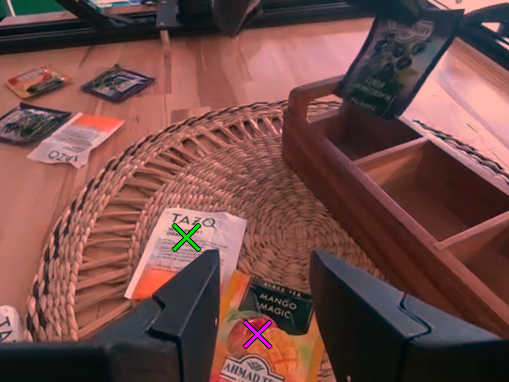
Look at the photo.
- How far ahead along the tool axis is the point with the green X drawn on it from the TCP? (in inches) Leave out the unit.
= 5.4
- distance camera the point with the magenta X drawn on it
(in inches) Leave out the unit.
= 8.1
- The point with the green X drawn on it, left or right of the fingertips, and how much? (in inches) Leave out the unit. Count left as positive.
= 1.9
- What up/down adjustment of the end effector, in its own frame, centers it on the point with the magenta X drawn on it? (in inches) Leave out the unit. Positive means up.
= -3.5
